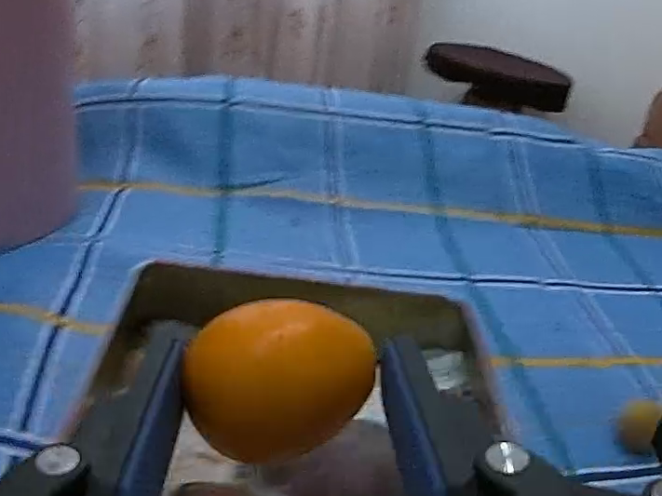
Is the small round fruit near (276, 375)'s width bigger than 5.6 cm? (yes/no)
No
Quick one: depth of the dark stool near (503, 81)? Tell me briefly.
Close to 195.2 cm.
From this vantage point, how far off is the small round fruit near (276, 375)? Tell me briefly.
Close to 10.2 cm.
